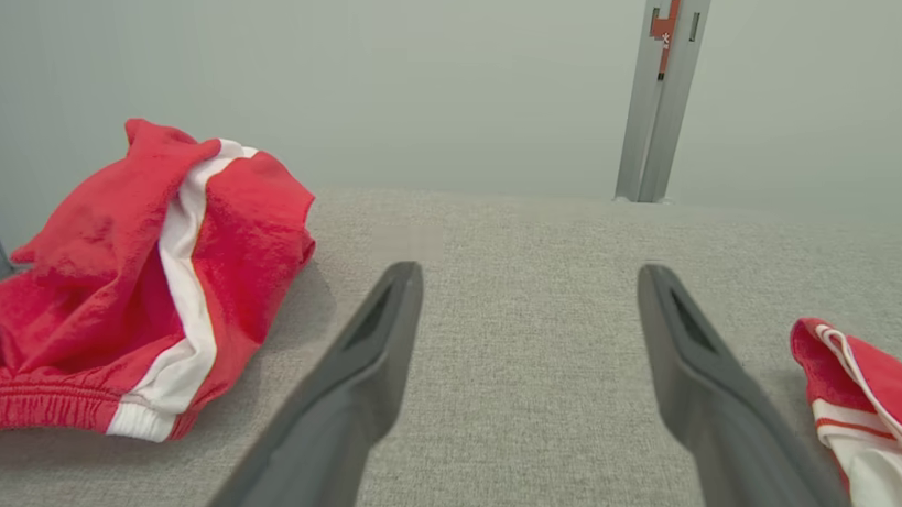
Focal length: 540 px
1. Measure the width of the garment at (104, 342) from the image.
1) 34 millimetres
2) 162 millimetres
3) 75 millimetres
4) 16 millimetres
2) 162 millimetres
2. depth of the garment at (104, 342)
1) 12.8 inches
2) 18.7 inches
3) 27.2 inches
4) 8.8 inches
4) 8.8 inches
